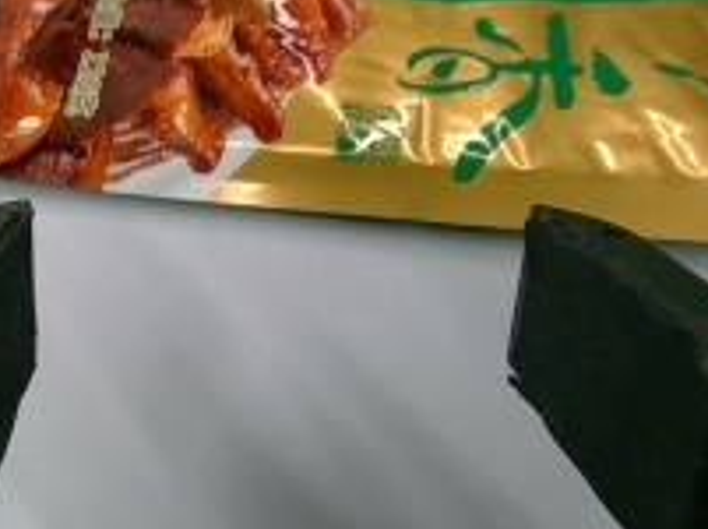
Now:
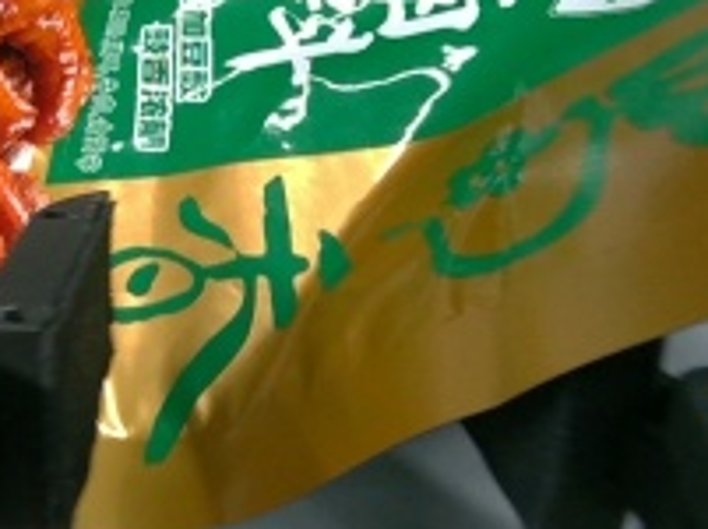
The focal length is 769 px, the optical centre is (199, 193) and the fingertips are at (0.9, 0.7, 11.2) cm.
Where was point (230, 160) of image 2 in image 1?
out of view
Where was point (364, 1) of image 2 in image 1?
out of view
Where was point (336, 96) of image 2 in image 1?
out of view
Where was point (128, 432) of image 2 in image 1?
[434, 161]
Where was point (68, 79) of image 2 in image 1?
out of view
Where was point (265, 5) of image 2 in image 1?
out of view
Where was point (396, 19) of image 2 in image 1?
out of view
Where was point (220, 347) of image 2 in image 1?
[512, 116]
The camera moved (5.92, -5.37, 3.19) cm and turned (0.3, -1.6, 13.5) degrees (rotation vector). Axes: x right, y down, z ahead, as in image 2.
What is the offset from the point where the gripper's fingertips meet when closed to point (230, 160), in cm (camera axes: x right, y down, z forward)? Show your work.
Match in image 1: out of view, so can't triangulate
Estimated depth ≈ 13.9 cm
Right of the camera = (x − centre x) × depth / focal length = (230 − 199) × 13.9 / 769 = 0.6 cm
Down from the camera = (y − centre y) × depth / focal length = (160 − 193) × 13.9 / 769 = -0.6 cm
Offset = (right, down, depth) − fingertips = (0.6, -0.6, 13.9) − (0.9, 0.7, 11.2) = (-0.3, -1.3, 2.7) cm
If I closed now, would that point be between the fingertips? no
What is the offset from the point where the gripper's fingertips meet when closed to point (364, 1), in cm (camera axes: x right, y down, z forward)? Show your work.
Match in image 1: out of view, so can't triangulate
Estimated depth ≈ 15.5 cm
Right of the camera = (x − centre x) × depth / focal length = (364 − 199) × 15.5 / 769 = 3.3 cm
Down from the camera = (y − centre y) × depth / focal length = (1 − 193) × 15.5 / 769 = -3.9 cm
Offset = (right, down, depth) − fingertips = (3.3, -3.9, 15.5) − (0.9, 0.7, 11.2) = (2.4, -4.6, 4.3) cm
If I closed now, would that point be between the fingertips? no
